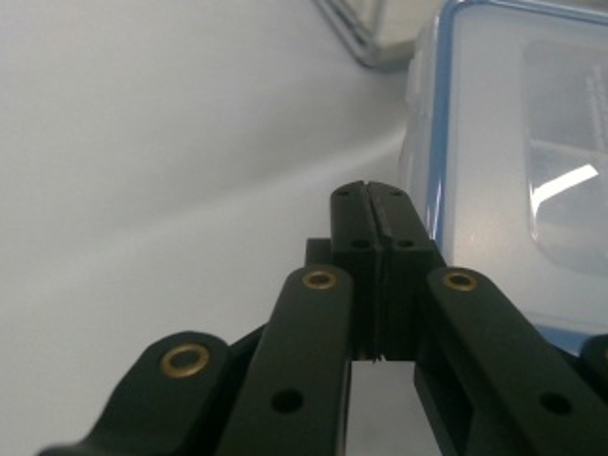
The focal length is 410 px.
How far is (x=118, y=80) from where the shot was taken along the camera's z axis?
200 millimetres

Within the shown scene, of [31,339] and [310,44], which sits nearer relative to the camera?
[31,339]

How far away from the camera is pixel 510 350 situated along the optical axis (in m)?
0.058

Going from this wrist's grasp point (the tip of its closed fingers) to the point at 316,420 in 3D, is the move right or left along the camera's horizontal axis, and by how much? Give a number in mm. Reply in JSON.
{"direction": "left", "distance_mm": 18}

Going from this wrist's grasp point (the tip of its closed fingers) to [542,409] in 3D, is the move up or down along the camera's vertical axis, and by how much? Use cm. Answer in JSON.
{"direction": "down", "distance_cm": 2.0}

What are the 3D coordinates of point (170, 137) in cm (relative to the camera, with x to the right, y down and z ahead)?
(-5.8, -4.0, 18.7)

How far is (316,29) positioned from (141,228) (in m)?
0.140

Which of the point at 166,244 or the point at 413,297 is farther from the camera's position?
the point at 166,244

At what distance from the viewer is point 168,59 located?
207 millimetres

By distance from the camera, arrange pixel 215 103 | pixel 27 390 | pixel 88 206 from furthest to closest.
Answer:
pixel 215 103 → pixel 88 206 → pixel 27 390

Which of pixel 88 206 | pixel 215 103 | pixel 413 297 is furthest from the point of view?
pixel 215 103

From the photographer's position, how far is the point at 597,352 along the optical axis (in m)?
0.058

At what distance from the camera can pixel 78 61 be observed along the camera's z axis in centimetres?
20.4

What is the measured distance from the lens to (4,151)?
0.182 m

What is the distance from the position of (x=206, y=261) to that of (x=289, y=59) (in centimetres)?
11.3

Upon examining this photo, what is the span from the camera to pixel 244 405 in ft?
0.172

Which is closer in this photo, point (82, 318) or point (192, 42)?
point (82, 318)

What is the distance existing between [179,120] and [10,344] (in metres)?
0.107

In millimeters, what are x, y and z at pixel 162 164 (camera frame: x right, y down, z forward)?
(-60, -27, 181)

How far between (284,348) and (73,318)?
0.393 feet

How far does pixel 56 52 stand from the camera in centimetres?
20.6

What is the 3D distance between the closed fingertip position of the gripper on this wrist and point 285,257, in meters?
0.059

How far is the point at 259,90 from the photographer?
20.0cm

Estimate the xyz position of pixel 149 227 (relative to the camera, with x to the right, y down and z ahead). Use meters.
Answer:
(-0.061, 0.000, 0.168)

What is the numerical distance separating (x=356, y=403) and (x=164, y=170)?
0.121 meters

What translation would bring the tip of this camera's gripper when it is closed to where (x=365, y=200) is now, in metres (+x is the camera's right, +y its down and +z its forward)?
(-0.002, -0.010, 0.005)

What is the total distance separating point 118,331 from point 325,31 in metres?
0.177
